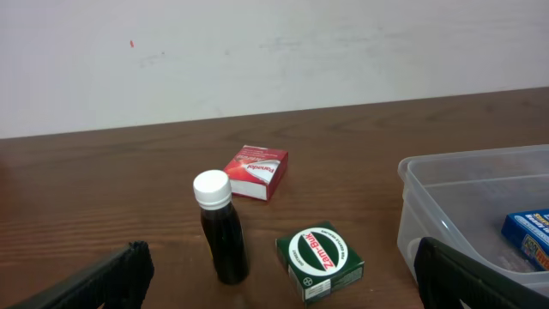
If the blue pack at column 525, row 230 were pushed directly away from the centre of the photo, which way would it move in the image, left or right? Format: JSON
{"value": "right"}
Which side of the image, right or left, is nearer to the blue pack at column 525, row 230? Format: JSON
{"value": "right"}
